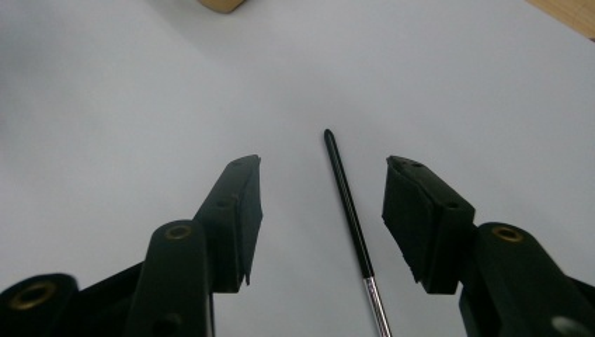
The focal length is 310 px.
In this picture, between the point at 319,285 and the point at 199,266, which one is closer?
the point at 199,266

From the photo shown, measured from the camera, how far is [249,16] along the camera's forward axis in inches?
9.76

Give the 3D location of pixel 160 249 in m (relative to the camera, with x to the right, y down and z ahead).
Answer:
(-0.029, 0.017, 0.065)

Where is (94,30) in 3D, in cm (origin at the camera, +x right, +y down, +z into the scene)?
(-16.4, -11.3, 24.5)

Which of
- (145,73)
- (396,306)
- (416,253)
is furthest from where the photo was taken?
(145,73)

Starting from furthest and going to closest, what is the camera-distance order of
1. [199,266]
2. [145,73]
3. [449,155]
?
1. [145,73]
2. [449,155]
3. [199,266]

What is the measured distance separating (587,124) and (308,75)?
0.205 m

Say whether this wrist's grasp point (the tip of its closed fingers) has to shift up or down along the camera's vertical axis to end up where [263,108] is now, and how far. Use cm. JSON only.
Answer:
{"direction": "up", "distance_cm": 5.3}

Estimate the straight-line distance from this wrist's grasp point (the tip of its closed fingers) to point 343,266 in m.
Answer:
0.100

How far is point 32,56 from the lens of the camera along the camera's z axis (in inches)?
9.37

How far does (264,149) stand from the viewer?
0.216m

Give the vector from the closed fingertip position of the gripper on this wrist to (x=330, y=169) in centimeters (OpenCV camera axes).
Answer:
(1.5, -0.8, 10.0)

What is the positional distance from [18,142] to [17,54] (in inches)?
3.00

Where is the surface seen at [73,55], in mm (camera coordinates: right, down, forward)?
(-176, -90, 239)

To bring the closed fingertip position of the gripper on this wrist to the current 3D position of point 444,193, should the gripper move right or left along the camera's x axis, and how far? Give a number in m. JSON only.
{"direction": "right", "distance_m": 0.030}

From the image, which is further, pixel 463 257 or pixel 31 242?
pixel 31 242

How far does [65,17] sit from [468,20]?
12.95 inches

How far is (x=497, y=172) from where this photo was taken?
21.0 cm

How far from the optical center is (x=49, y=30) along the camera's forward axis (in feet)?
0.803

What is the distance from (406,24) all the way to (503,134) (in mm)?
113

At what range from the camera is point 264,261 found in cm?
19.6

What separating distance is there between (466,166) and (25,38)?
0.351 metres

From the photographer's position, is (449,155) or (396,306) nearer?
(396,306)

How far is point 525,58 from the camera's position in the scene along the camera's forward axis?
0.768ft

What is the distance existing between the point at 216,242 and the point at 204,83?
0.184 meters

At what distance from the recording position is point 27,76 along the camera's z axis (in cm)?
23.3

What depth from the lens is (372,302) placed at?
18.8cm
